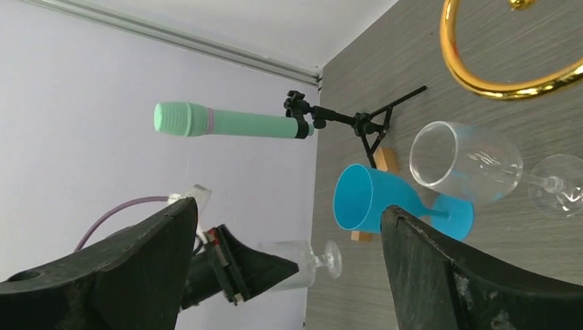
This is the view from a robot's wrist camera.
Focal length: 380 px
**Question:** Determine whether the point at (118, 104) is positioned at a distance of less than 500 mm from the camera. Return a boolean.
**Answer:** false

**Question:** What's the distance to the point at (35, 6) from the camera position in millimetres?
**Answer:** Close to 808 mm.

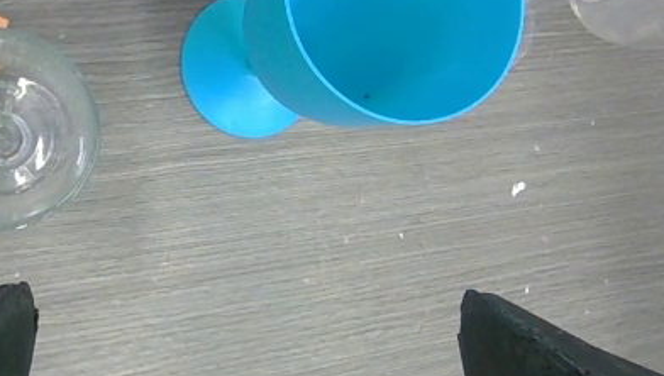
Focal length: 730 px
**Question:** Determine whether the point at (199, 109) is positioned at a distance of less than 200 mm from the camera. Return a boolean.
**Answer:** false

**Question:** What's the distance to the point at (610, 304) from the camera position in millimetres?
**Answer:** Close to 490 mm.

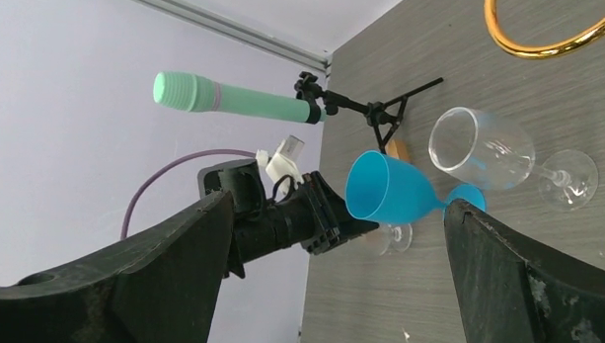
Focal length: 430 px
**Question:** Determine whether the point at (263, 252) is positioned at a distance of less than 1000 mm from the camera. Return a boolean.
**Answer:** true

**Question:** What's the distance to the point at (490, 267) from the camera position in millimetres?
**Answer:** Close to 101 mm.

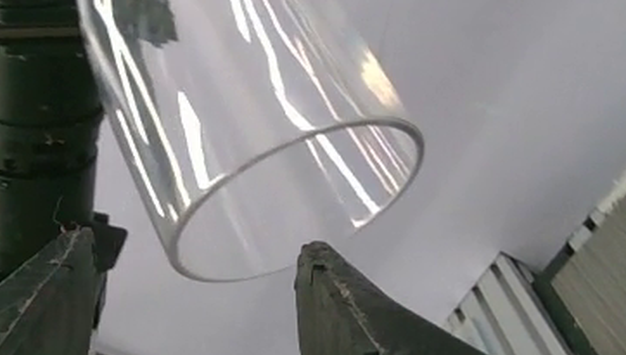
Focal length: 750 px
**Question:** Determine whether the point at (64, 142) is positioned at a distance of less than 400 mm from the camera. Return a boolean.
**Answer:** true

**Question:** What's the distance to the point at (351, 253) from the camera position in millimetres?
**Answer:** Close to 743 mm.

